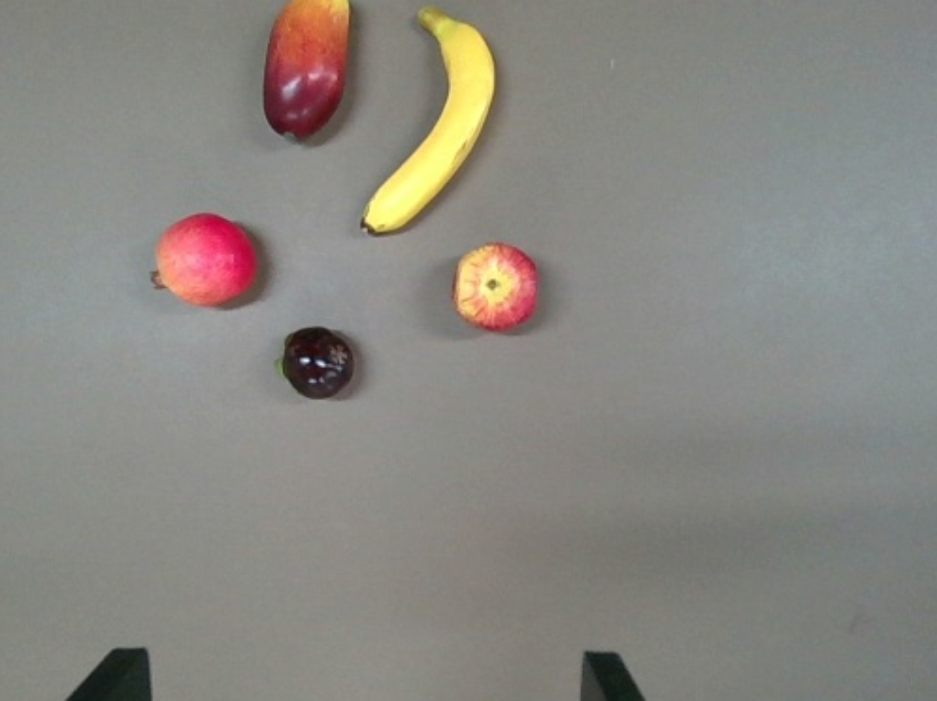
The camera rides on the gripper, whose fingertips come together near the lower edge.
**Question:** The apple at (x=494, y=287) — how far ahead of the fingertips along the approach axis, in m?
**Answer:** 0.418

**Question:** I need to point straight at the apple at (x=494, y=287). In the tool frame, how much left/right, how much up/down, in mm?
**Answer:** 75 to the right, 124 up

